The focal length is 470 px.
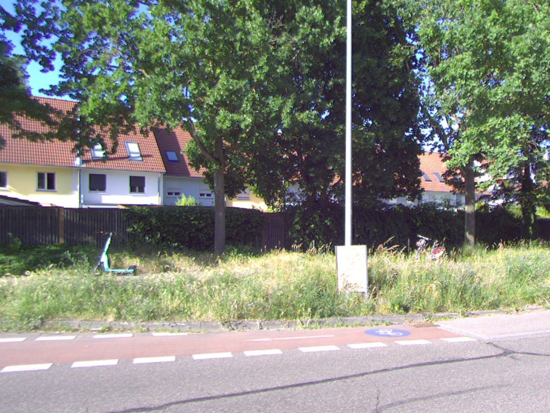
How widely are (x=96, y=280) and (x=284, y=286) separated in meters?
3.60

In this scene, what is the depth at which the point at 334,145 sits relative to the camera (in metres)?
17.0

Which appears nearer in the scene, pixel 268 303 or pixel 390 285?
pixel 268 303

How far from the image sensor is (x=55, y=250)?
1498 centimetres

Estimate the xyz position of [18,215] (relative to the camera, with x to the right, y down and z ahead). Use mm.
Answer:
(-8866, 301, 16938)

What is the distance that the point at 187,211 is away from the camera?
1893 centimetres

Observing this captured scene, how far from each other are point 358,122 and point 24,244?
42.2ft

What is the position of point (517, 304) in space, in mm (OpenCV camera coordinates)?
(4894, 1897, 8966)

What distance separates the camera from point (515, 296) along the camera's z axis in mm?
9328

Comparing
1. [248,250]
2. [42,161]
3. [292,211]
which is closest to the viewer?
[248,250]

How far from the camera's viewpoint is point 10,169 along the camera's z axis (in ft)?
105

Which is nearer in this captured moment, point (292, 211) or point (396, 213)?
point (292, 211)

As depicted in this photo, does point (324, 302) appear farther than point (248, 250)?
No

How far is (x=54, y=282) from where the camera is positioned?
339 inches

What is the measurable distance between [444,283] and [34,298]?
765 centimetres

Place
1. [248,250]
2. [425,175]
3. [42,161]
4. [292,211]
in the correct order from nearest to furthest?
[248,250] < [292,211] < [42,161] < [425,175]

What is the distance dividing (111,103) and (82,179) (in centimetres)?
2158

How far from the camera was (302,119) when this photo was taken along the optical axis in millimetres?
14317

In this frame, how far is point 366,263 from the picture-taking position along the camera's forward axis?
975 centimetres

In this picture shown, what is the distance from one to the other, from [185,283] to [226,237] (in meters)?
11.0

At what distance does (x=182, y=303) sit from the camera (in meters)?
8.59

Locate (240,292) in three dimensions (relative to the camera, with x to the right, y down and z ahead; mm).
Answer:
(-611, 1509, 8497)

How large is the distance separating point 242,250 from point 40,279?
835 centimetres
